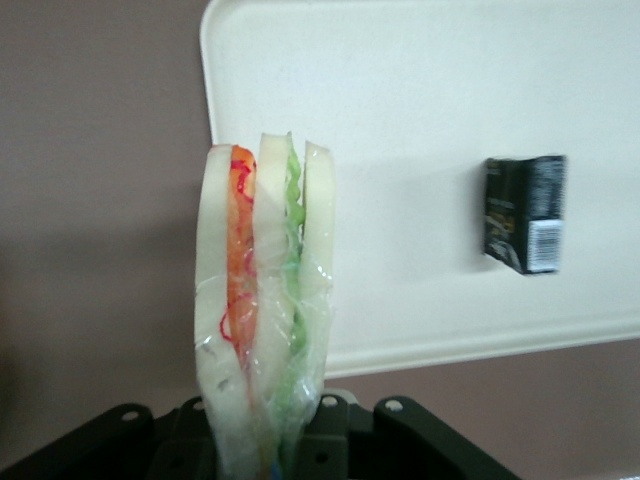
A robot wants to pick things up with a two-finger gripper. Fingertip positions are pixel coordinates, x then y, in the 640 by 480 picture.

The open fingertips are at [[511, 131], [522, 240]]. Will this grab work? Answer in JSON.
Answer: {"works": false, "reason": "finger_hits_object"}

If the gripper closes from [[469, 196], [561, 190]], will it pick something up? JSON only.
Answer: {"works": true}

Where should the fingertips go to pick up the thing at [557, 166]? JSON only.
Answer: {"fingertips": [[507, 273], [521, 146]]}

